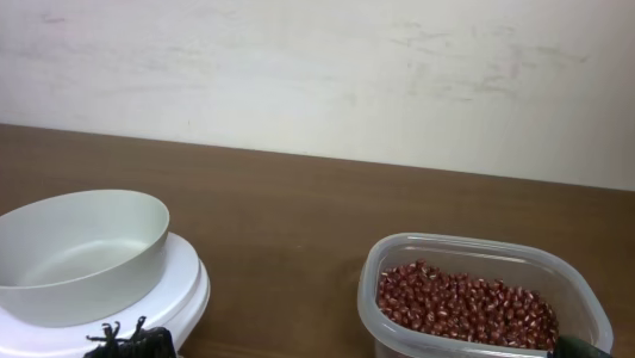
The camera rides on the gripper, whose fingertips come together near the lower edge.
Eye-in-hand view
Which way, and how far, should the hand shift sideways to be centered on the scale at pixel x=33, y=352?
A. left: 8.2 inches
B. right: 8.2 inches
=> A
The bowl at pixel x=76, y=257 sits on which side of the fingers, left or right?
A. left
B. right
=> A
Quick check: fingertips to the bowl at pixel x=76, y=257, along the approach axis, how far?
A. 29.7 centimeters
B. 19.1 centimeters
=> B
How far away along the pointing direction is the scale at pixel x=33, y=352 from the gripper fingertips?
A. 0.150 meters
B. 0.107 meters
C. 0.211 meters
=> B
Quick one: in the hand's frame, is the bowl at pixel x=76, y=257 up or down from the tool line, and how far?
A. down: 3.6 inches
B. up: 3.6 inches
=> A
